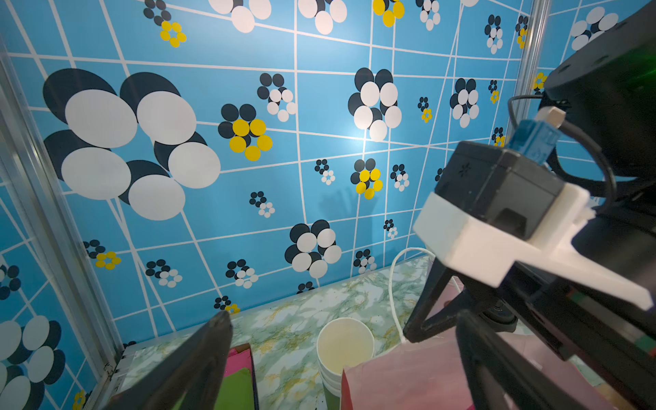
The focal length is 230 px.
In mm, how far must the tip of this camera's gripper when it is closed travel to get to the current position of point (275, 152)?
487

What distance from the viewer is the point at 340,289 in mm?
654

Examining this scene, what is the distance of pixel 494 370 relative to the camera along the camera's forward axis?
72 mm

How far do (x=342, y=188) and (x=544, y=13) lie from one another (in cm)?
81.2

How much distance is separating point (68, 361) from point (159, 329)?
0.486 ft

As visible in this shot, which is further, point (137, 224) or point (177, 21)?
point (137, 224)

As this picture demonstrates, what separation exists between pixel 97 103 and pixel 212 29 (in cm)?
23.1

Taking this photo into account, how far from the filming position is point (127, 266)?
1.621 feet

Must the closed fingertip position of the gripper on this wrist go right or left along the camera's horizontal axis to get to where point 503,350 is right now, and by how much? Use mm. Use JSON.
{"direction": "right", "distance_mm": 52}

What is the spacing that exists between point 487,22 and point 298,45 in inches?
21.97

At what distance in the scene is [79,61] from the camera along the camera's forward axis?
371 millimetres

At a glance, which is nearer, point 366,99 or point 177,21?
point 177,21

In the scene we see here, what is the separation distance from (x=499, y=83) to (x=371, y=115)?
1.550ft

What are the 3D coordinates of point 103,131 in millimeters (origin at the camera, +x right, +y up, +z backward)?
(-424, 103, -411)

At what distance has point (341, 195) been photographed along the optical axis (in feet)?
2.123

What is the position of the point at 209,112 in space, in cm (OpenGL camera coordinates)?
(-26.0, 15.1, -46.3)

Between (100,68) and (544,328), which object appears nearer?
(544,328)

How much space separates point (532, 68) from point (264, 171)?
902 mm

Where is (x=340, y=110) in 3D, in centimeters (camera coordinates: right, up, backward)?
(0.5, 19.0, -56.4)

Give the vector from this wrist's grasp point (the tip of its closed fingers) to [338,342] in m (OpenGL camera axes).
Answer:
(-0.001, -0.172, -0.269)

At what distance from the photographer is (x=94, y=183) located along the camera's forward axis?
432 millimetres

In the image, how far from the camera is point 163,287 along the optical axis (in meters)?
0.535

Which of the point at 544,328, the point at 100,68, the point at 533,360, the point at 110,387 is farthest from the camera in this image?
the point at 110,387

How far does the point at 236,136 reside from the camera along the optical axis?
49.6 cm

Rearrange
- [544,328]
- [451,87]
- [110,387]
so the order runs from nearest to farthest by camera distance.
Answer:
[544,328] < [110,387] < [451,87]

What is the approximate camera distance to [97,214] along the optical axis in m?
0.449

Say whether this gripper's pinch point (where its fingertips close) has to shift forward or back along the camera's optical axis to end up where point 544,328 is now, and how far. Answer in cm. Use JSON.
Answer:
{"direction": "forward", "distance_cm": 5.2}
